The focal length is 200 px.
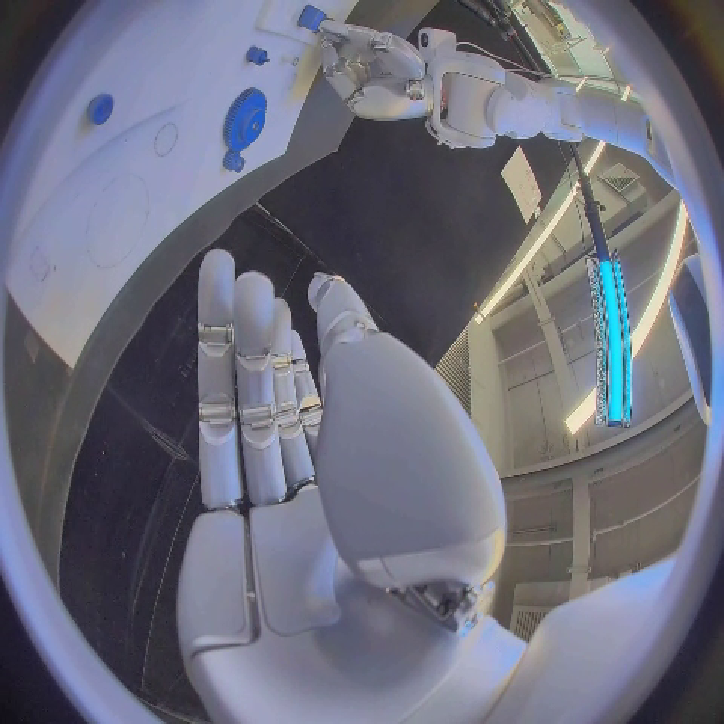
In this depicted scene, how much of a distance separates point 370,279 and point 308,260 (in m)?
0.310

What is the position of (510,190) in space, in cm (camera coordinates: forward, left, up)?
(76.9, -83.9, 74.0)

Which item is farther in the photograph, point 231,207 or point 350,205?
point 350,205

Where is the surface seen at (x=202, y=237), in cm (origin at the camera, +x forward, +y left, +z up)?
(21.3, 20.9, 13.5)

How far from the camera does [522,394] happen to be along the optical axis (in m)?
2.194

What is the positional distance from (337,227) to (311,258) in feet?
0.553

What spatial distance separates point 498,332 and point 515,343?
13.23 inches

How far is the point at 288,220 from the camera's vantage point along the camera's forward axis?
0.834 m

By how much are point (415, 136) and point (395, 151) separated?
0.390 ft

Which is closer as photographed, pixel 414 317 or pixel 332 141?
pixel 332 141

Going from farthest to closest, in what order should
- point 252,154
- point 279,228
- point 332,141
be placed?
point 279,228 > point 332,141 > point 252,154

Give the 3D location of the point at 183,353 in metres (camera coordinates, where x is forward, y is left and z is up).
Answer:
(0.543, 0.584, 0.019)

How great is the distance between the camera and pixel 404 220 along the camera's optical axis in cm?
86.7

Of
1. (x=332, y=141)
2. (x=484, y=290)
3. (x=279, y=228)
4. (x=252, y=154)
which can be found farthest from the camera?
(x=484, y=290)

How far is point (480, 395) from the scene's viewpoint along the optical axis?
1784 millimetres

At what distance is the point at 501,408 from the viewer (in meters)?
2.108

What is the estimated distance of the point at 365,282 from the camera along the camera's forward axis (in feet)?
3.229

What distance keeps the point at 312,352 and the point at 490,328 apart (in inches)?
116.34

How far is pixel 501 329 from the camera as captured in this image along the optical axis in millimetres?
2707

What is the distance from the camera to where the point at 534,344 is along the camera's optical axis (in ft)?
7.084

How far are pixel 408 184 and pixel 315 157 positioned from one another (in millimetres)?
531

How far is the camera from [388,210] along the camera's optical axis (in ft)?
2.774

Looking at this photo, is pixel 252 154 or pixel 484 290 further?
pixel 484 290
